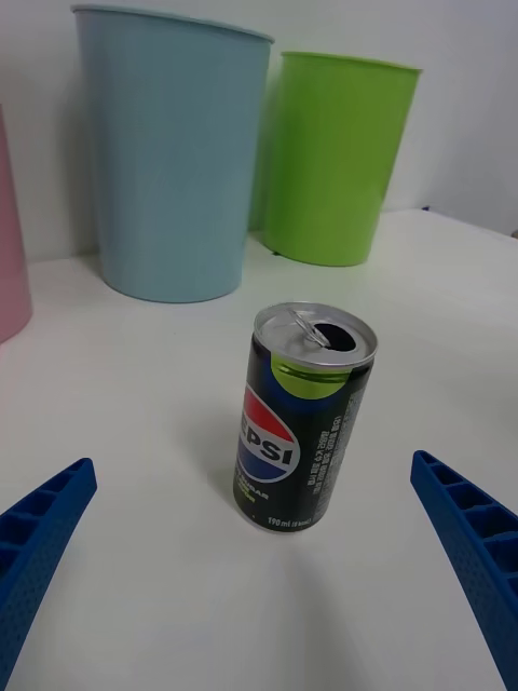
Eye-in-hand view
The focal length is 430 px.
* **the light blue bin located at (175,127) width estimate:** 14 centimeters.
